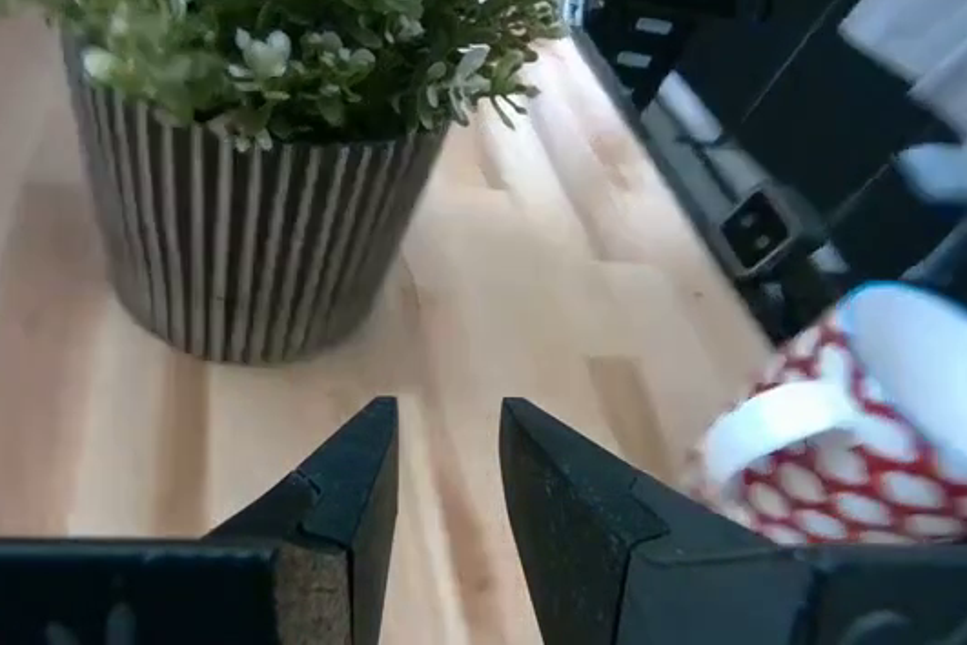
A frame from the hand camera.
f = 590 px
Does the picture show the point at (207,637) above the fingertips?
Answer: no
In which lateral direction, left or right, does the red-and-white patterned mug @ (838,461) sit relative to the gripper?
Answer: right
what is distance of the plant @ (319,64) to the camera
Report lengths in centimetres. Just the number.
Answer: 13.9
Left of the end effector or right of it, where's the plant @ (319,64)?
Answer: left
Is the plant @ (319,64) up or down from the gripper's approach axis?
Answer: up
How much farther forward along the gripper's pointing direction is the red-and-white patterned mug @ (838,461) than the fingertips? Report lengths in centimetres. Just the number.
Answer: 7.1
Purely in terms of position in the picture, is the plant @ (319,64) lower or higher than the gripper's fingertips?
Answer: higher
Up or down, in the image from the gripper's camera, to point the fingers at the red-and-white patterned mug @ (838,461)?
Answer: down
